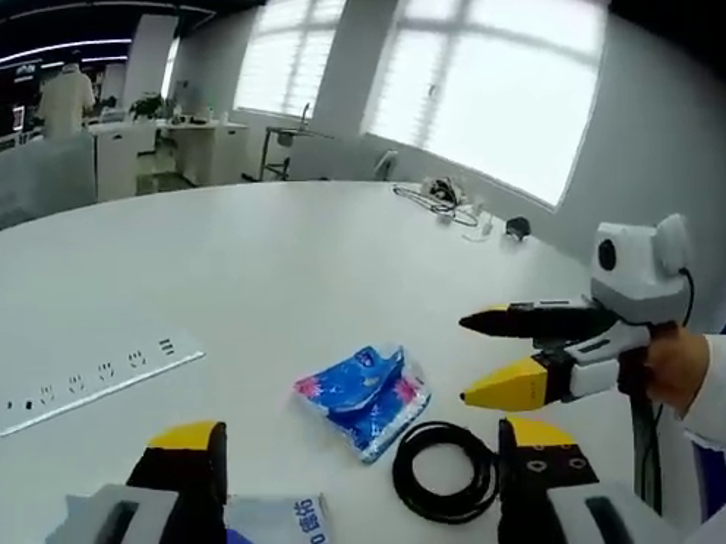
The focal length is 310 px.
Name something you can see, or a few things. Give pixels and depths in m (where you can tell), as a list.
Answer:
- coiled cable (444,471)
- broad white counter (252,263): 0.508 m

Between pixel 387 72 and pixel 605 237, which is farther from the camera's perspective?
pixel 387 72

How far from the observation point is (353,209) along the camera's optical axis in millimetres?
930

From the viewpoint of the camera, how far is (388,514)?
204mm

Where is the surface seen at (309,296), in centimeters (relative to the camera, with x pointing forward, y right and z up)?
(46.9, -8.2, -3.7)

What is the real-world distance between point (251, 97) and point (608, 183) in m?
4.04

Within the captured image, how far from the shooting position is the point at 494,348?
471mm

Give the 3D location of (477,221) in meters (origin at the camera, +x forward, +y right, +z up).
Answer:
(1.315, 0.517, 0.232)

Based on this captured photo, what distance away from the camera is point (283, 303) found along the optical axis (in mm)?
437

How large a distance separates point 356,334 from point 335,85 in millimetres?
2883

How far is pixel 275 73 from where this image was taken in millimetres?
3109

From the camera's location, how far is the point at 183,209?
63.4cm

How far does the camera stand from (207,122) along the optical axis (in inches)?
103.21

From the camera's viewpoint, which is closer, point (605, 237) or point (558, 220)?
point (605, 237)

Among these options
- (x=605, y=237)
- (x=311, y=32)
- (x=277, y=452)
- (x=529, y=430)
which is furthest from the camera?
(x=311, y=32)

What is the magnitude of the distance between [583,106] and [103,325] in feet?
8.02

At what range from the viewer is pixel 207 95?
13.312 ft

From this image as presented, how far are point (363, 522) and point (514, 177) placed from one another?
2199 mm
